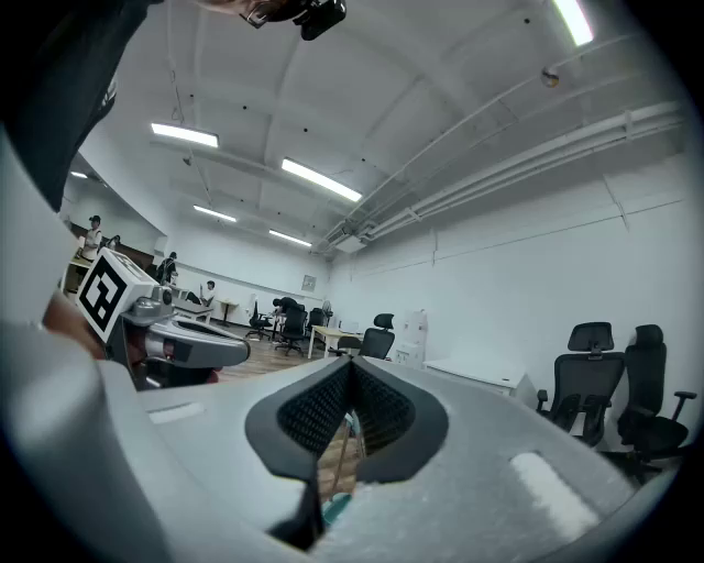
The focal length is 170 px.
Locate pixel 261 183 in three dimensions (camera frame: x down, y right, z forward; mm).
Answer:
(-2026, -1969, 3017)

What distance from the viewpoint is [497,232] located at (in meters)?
1.597

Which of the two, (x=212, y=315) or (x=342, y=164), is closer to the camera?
(x=342, y=164)

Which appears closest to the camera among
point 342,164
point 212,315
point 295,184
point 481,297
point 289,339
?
point 481,297

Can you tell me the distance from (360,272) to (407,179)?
7.873 feet

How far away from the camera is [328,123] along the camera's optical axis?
1844 millimetres

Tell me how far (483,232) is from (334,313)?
4.121 metres

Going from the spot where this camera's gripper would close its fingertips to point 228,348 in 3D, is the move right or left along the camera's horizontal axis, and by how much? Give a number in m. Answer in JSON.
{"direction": "left", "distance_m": 0.116}

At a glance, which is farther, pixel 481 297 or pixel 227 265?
pixel 227 265

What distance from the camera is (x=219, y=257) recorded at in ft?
13.964

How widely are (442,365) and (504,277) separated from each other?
3.848ft

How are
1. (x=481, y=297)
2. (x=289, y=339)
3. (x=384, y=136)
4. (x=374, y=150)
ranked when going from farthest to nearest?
(x=289, y=339) → (x=374, y=150) → (x=384, y=136) → (x=481, y=297)

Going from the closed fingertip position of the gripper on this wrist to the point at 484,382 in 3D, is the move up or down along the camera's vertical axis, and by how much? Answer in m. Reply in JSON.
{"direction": "down", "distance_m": 0.771}

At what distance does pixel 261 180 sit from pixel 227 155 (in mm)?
889

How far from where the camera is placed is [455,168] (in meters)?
2.067

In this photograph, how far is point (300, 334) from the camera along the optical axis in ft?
11.629

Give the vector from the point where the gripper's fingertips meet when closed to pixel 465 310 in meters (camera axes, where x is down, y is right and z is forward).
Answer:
(0.359, 1.389, 1.666)

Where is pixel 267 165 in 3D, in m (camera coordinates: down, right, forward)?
(-2.078, -1.578, 2.535)

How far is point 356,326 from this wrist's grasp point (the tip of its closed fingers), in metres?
3.298

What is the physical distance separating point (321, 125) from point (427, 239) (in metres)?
2.410

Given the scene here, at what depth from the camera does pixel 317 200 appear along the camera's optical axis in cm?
313.3

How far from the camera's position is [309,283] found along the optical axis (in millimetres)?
5640

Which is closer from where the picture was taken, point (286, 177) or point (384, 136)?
point (384, 136)

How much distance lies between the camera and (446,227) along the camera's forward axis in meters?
2.307

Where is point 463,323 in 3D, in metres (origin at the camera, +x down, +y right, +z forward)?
(0.571, 1.350, 1.755)

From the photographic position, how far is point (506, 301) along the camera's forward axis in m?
1.379

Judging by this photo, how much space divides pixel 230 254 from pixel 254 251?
769mm
